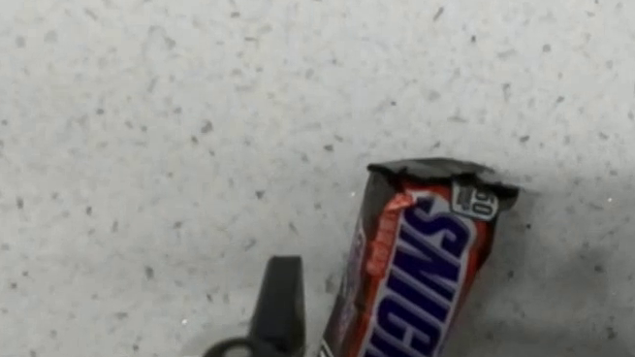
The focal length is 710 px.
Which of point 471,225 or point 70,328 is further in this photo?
point 70,328

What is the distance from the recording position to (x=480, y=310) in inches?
7.56

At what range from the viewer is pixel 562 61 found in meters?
0.178

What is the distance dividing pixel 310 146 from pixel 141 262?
5.4 centimetres

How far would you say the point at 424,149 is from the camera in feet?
0.601

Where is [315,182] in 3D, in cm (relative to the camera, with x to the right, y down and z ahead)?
(0.0, 0.1, 18.4)

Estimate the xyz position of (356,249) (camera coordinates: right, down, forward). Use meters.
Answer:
(0.010, 0.018, 0.174)

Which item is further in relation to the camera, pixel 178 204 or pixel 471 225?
pixel 178 204

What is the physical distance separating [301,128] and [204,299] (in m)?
0.053

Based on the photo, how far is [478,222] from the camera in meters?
0.165

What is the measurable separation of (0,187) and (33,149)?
0.013 metres

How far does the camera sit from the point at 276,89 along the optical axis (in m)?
0.179

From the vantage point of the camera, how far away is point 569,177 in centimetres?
18.4

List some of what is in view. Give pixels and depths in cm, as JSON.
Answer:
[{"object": "white counter", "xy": [74, 52], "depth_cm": 17.7}]

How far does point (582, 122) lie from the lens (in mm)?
181

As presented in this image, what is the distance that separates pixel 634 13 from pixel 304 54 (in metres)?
0.084

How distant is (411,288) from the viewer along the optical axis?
0.165 metres
